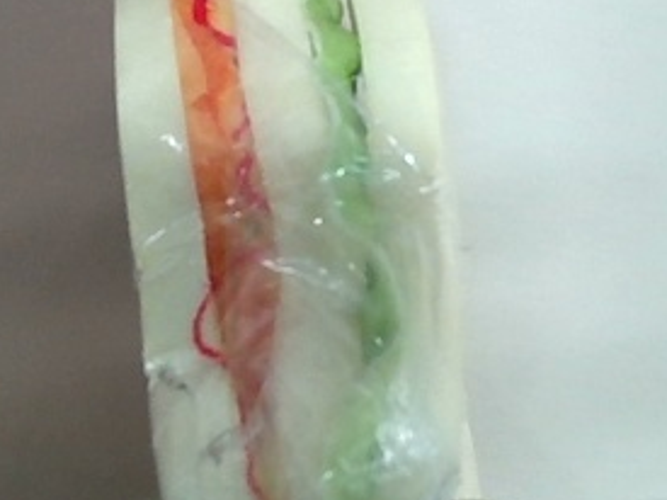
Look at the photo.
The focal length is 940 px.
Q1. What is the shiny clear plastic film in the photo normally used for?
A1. wrapping food to keep it fresh

Q2. Seen from the camera, which is farther off, the spot at pixel [110, 418] or the sandwich at [282, 268]?
A2. The spot at pixel [110, 418].

Q3. I need to know if the spot at pixel [430, 212] is closer than 70mm to the camera.
A3. Nope.

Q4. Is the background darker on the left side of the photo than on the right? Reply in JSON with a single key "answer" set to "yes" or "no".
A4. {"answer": "yes"}

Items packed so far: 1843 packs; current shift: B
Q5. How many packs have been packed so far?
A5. 1843 packs

Q6. depth check: the spot at pixel [617, 44] vs the spot at pixel [297, 66], which is farther
A6. The spot at pixel [617, 44].

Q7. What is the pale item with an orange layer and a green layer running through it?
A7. a sandwich

